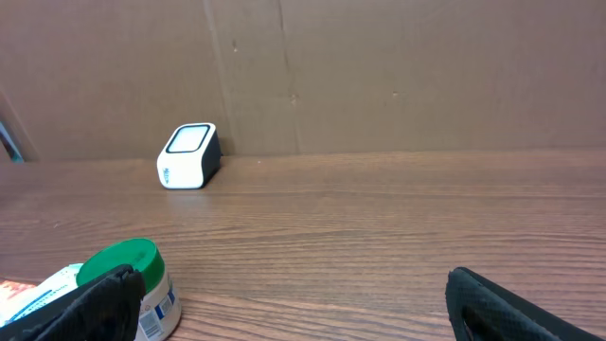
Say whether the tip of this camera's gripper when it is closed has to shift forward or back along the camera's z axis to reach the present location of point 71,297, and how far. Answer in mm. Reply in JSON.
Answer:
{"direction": "back", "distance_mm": 25}

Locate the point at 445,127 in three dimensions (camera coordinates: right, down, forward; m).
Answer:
(0.271, -0.078, 0.571)

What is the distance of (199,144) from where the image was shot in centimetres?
57.2

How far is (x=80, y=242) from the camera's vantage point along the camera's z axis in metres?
0.453

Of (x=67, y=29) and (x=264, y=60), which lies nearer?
(x=264, y=60)

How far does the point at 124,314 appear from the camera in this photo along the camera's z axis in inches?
3.41

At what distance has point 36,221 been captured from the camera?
0.528m

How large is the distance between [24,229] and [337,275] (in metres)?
0.528

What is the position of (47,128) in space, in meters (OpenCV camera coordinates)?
(-0.661, -0.107, 0.796)

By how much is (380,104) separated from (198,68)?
1.218 ft

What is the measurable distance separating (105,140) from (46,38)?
0.248m

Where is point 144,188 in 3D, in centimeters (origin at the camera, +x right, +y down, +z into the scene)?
(-30.4, 3.7, 59.6)

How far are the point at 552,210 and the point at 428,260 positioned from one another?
194 millimetres

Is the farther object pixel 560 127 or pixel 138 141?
pixel 138 141

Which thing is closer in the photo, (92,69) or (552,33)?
(552,33)

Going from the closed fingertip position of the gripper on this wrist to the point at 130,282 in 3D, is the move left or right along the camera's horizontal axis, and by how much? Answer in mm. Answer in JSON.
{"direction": "left", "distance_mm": 50}

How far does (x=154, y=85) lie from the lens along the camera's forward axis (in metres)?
0.666

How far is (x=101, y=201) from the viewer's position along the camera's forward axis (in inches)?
22.33

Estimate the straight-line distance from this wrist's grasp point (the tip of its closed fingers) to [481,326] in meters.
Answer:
0.050

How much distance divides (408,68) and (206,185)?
0.422 m

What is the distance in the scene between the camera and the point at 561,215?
38.2 cm

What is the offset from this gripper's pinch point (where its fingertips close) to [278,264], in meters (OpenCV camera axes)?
(-0.025, 0.078, 0.269)

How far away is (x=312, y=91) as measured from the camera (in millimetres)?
595

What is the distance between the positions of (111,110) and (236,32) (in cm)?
37.9

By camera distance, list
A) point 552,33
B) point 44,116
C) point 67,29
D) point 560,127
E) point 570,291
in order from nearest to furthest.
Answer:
1. point 570,291
2. point 552,33
3. point 560,127
4. point 67,29
5. point 44,116

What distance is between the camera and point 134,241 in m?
0.292

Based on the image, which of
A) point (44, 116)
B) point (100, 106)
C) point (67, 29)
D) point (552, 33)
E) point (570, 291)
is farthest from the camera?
point (44, 116)
